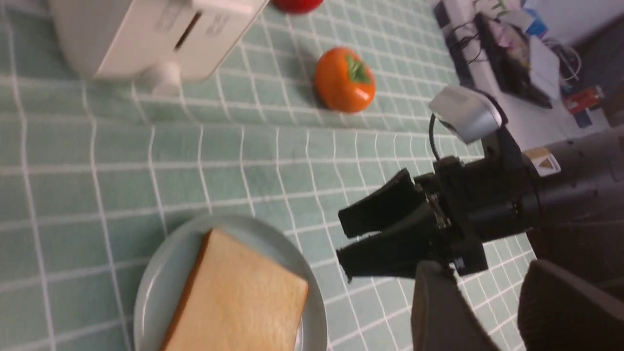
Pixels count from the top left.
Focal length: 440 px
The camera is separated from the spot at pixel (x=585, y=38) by 54.4 inches.
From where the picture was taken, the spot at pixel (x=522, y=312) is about 4.4 inches away.
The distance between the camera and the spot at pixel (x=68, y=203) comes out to 13.6 inches.
